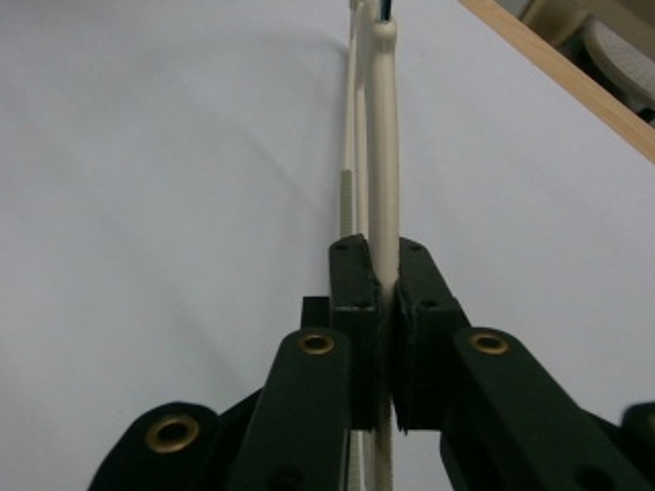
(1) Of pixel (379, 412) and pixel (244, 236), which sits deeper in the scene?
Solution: Pixel (244, 236)
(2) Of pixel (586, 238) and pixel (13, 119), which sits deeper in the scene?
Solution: Pixel (586, 238)
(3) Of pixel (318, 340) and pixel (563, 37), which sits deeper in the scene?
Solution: Pixel (563, 37)
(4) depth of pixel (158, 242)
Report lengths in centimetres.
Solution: 19.8 centimeters
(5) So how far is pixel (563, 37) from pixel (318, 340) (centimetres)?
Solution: 199.3 centimeters
